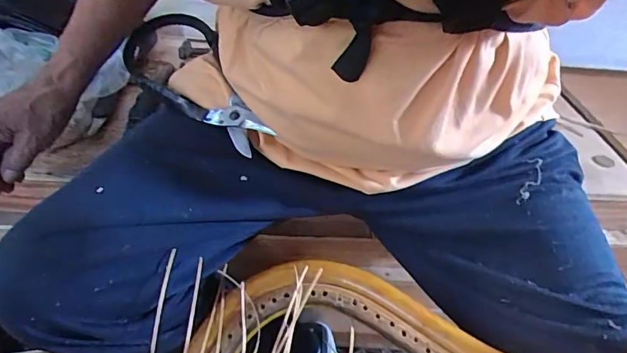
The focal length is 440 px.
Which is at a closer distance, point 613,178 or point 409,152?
point 409,152

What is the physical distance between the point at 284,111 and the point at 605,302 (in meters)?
0.33

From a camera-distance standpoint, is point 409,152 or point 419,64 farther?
point 409,152

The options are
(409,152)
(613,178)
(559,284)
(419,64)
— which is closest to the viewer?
(419,64)

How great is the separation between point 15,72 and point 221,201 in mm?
330

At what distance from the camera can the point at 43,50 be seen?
560mm

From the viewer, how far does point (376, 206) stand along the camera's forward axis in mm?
439

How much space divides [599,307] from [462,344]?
0.12m

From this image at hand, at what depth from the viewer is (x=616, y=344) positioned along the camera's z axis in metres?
0.39

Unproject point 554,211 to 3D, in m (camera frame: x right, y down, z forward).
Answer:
(0.227, 0.033, 0.421)

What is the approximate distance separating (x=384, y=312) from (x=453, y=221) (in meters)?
0.11

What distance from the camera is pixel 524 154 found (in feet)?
1.41

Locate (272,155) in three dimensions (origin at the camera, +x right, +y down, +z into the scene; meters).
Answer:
(-0.038, -0.020, 0.408)

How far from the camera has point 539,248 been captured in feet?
1.36

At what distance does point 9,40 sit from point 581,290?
67.1 cm

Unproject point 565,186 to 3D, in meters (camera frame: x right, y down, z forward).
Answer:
(0.246, 0.010, 0.437)

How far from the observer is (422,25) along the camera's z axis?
30.5 cm

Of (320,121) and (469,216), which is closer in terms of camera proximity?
(320,121)

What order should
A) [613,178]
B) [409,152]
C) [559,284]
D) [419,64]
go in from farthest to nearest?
[613,178]
[559,284]
[409,152]
[419,64]

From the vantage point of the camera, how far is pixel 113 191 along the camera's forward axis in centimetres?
35.9

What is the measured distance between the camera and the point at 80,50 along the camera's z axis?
16.42 inches

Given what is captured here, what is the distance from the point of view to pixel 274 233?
54.2cm
